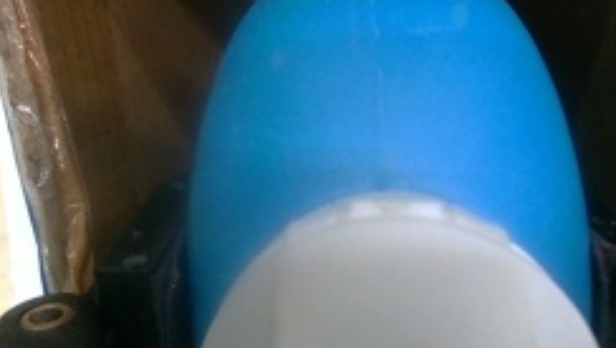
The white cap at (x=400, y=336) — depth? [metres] 0.055 meters.
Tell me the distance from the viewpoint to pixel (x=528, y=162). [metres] 0.074 meters.
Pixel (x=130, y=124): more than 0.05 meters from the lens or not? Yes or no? Yes.
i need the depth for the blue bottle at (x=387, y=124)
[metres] 0.072 meters.
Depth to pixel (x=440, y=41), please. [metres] 0.075 meters.
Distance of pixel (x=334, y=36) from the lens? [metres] 0.077 meters.
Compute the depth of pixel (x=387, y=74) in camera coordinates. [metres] 0.074 meters.
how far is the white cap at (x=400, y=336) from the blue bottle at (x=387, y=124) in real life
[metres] 0.028 meters.
